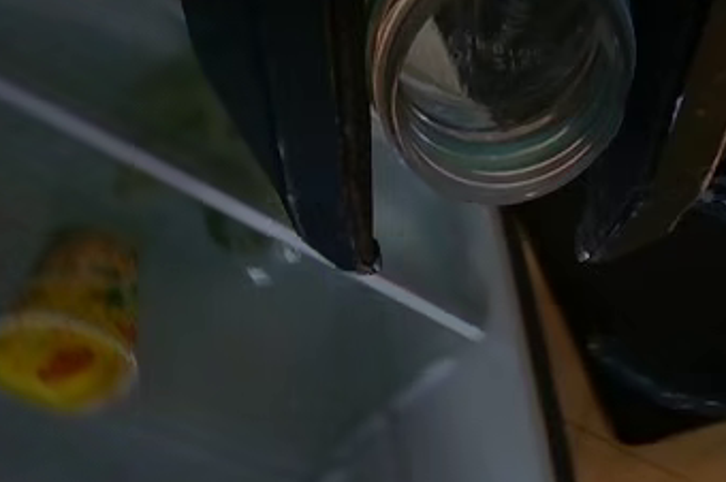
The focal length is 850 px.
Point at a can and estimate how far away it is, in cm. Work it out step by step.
Pixel: (58, 350)
Edge pixels: (56, 410), (60, 231)
Span in the image = sqrt((60 - 56)**2 + (410 - 231)**2) = 179 px
Real span ~ 11.6 cm
Depth = focal length * real span / span in the image = 850 * 11.6 / 179 = 55.1 cm
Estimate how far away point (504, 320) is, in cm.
67.1
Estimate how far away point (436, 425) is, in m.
0.683
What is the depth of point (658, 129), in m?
0.080
